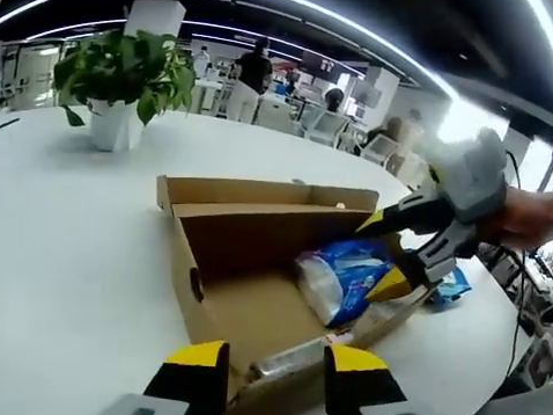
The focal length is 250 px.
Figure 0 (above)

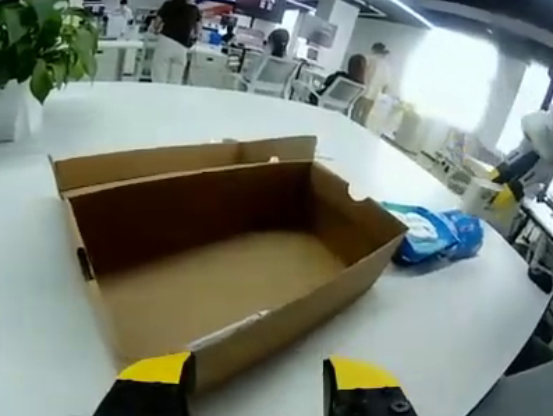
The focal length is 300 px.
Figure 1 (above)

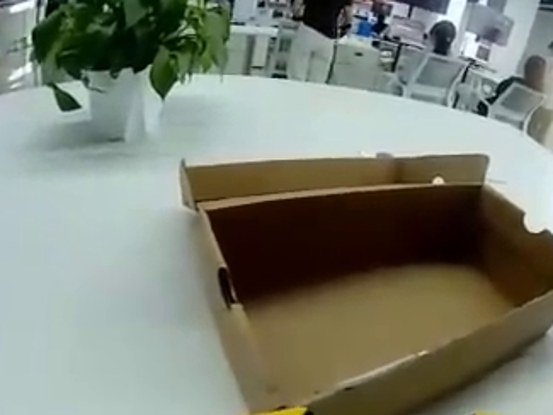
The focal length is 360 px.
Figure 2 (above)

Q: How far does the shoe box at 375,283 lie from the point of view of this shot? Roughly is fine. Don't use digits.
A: Three hundred twenty millimetres.
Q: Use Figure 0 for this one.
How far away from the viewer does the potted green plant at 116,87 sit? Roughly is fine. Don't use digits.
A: Three hundred sixty-five millimetres.
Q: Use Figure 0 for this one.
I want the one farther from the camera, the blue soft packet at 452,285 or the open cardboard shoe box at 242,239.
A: The blue soft packet.
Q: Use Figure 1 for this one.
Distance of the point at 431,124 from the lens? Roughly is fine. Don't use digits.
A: Four thousand eighty-one millimetres.
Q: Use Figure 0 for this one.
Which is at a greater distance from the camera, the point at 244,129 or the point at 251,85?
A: The point at 251,85.
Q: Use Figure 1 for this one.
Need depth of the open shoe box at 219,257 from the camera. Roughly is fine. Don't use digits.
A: Three hundred five millimetres.
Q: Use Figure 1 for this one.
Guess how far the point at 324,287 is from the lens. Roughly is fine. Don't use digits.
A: Two hundred millimetres.
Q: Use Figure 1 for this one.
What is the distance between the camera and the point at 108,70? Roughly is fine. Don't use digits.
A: Two thousand four hundred twenty millimetres.
